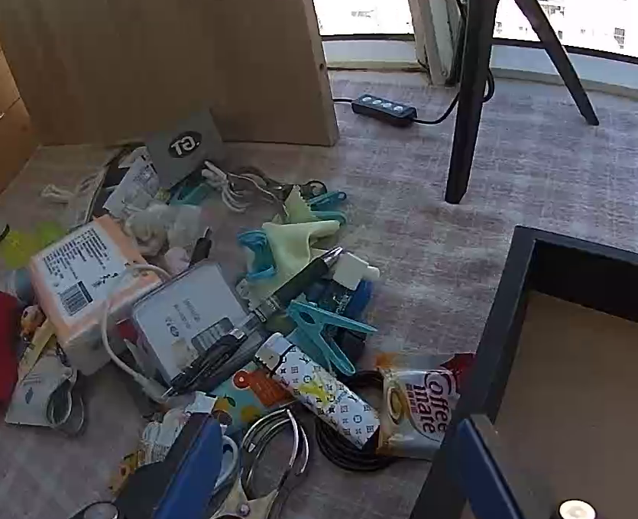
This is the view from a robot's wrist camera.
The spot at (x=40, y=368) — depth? Approx. 350 mm
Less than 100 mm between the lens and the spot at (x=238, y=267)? No
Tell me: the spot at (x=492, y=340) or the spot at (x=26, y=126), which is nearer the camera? The spot at (x=492, y=340)
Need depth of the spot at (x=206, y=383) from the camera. Approx. 270 mm
